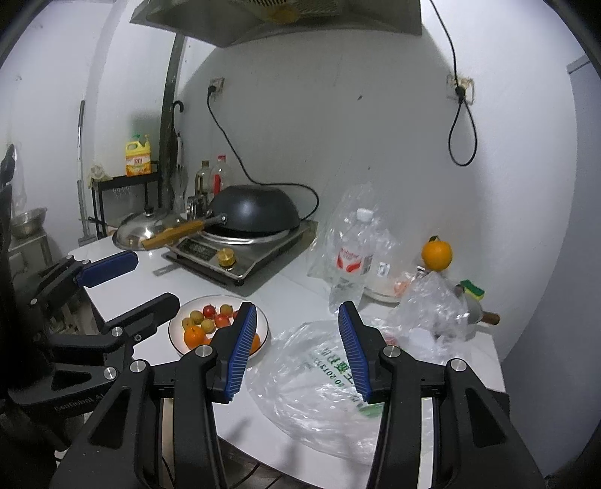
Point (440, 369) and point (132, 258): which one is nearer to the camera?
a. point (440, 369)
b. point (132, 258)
a.
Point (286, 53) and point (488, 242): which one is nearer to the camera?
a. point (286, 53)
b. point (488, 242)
b.
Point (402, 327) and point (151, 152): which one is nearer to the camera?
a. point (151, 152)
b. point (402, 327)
b.
